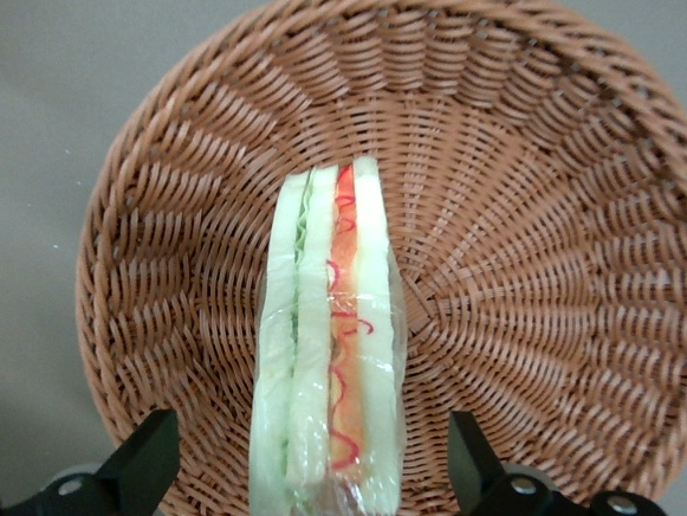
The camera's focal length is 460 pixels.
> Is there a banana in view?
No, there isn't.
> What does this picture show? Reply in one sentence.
A sandwich in clear plastic wrap lies in a round woven basket on a grey surface, with two black gripper fingers at the bottom of the view.
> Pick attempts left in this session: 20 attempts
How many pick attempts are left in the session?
20 attempts
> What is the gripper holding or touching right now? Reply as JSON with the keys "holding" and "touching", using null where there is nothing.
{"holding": null, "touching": null}
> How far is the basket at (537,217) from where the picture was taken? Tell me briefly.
The depth at the basket at (537,217) is 9.3 inches.
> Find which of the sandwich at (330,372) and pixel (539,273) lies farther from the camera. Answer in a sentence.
Between the sandwich at (330,372) and pixel (539,273), the more distant from the lens is pixel (539,273).
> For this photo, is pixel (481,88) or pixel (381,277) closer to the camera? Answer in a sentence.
Weighing pixel (481,88) against pixel (381,277) for camera distance, the nearer is pixel (381,277).
